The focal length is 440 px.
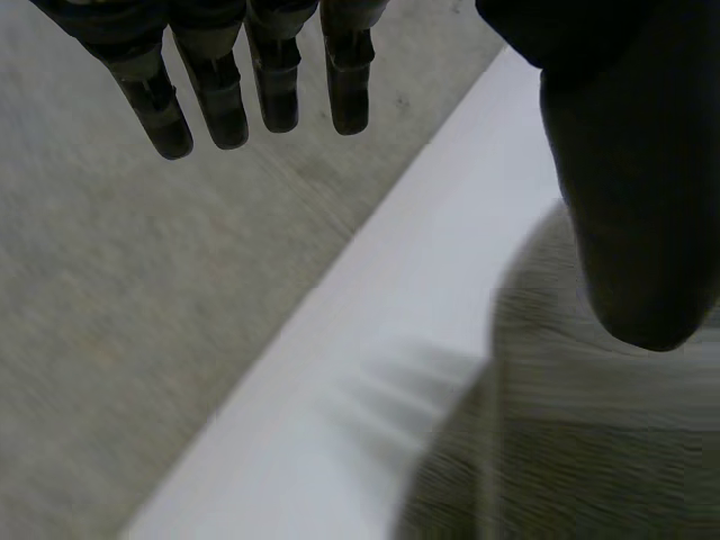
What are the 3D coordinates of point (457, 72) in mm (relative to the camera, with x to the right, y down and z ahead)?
(158, -330, 720)

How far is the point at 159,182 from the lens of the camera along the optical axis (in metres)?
0.519

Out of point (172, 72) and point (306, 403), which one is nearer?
point (306, 403)

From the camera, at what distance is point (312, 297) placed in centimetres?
58.9

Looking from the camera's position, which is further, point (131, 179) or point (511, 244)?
point (131, 179)

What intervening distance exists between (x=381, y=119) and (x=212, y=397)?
45.4cm

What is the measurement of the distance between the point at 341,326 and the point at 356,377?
0.309 ft

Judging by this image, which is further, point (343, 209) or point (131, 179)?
point (343, 209)

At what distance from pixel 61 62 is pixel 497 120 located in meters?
0.503

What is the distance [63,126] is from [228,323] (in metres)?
0.284

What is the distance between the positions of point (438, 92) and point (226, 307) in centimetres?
46.6

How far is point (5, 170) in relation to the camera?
45.2 cm

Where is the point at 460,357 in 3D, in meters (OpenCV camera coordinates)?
(0.070, 0.059, 0.311)

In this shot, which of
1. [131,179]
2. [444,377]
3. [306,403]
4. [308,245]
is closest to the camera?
[444,377]

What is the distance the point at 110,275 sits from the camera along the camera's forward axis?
0.498 m

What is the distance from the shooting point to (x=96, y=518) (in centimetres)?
49.4

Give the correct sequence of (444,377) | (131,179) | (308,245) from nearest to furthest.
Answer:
(444,377) → (131,179) → (308,245)

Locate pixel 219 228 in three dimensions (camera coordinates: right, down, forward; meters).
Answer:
(-0.177, -0.056, 0.552)

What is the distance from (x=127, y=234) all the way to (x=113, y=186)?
56 mm

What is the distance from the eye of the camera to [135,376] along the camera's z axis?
1.675ft

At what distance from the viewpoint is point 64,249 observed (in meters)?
0.476

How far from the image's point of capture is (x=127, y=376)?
50.7 centimetres

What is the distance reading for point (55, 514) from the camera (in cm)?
47.6
